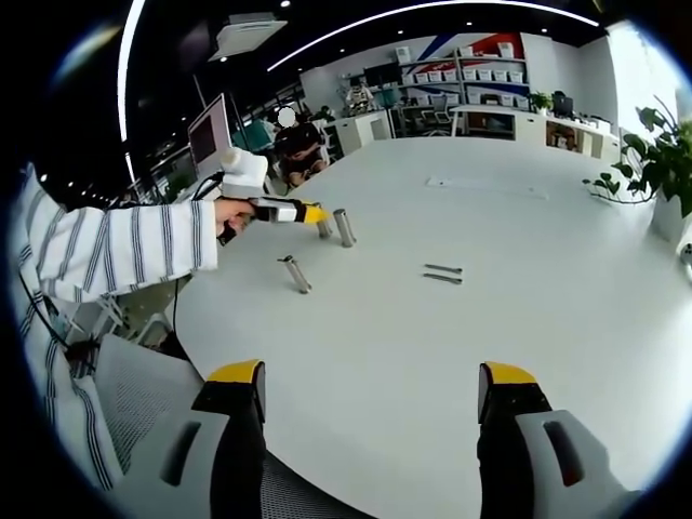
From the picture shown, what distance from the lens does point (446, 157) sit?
65.3 cm

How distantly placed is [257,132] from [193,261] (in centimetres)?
179.0

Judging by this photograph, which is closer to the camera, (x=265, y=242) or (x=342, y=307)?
(x=342, y=307)

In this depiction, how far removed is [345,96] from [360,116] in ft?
6.721

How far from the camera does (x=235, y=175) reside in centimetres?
26.6

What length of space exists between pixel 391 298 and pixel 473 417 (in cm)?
17.1

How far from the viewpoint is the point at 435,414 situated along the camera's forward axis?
6.46 inches

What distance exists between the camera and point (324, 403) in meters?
0.196

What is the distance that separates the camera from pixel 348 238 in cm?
37.8

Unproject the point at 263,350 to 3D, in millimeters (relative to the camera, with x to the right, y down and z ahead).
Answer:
(-126, 111, 263)

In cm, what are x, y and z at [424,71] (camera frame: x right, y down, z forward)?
(139.3, -425.3, 357.7)

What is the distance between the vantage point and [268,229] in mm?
535

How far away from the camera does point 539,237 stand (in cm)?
29.0

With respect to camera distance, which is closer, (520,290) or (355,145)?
(520,290)

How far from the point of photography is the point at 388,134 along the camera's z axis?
3602 millimetres

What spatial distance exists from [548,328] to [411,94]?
18.597 ft

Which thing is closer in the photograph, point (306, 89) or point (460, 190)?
point (460, 190)

